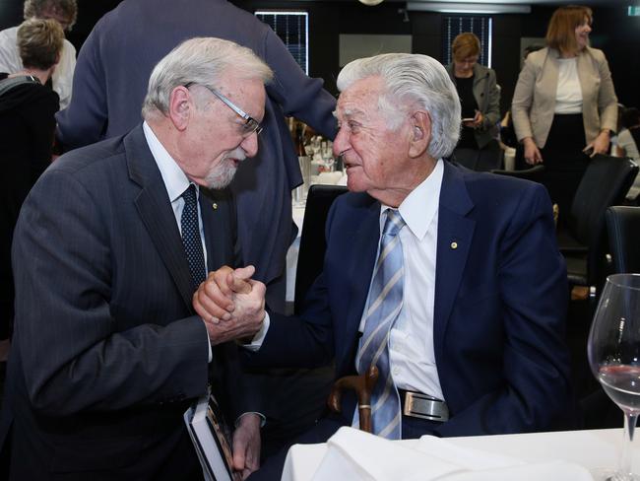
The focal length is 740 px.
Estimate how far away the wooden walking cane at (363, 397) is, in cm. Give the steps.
Edges: (371, 367), (371, 432)
True size ≈ 14.5 cm
Size in pixels = 432 - 367 = 65 px
Distance from the camera = focal length · true size / size in pixels = 740 · 14.5 / 65 = 165.1 cm
